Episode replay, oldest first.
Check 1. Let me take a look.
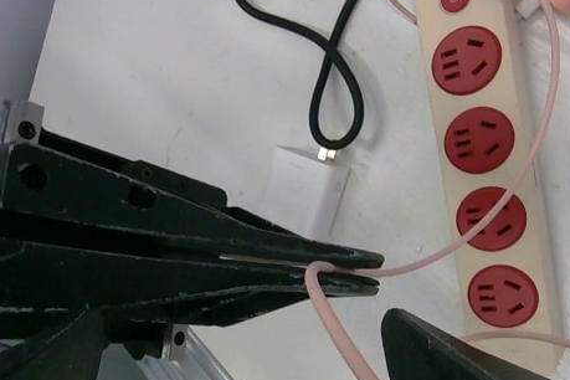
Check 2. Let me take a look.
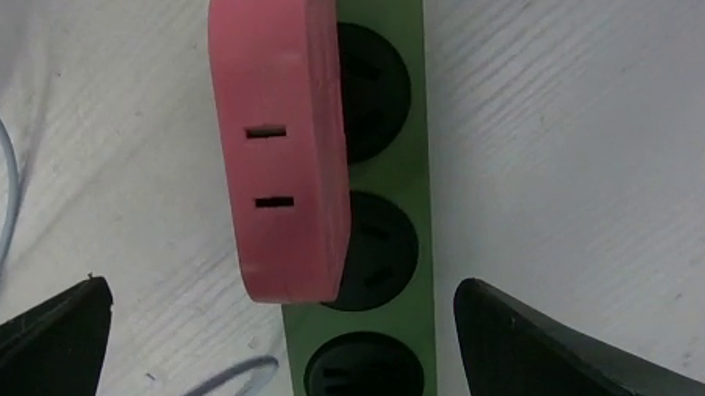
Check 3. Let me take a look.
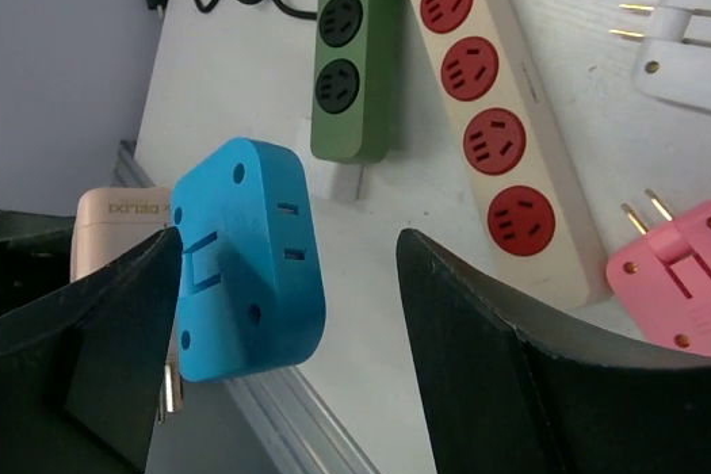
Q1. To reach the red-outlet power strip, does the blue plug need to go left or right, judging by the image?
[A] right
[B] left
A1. A

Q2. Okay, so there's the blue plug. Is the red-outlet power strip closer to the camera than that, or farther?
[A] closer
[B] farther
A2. B

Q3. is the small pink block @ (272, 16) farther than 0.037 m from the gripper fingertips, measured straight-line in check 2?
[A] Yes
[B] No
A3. A

